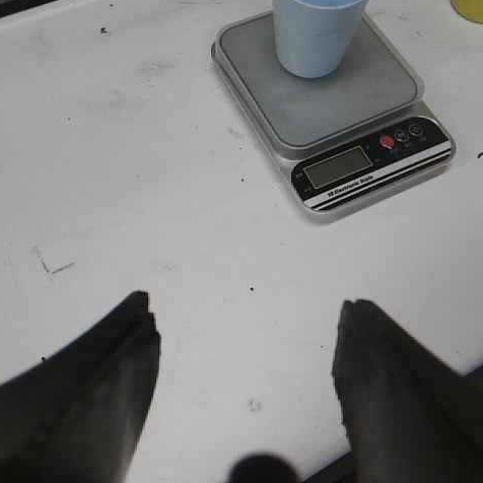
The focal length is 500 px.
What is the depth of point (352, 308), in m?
0.113
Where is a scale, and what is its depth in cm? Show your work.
Location: (351, 137)
Opposite edges: (263, 141), (402, 57)
Size in the image = √((402 − 263)² + (141 − 57)²) = 162 px
Actual size ≈ 14.6 cm
Depth = focal length × actual size / size in the image = 500 × 14.6 / 162 = 45.1 cm
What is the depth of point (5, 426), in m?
0.066
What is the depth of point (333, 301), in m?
0.371
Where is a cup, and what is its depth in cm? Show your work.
Location: (315, 26)
Opposite edges: (275, 37), (352, 37)
Size in the image = 352 − 275 = 77 px
Actual size ≈ 6.0 cm
Depth = focal length × actual size / size in the image = 500 × 6.0 / 77 = 39.0 cm
